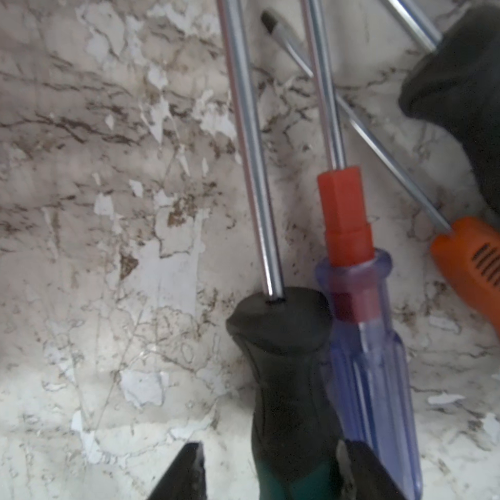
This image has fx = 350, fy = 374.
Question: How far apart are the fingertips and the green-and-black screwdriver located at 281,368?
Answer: 1.2 inches

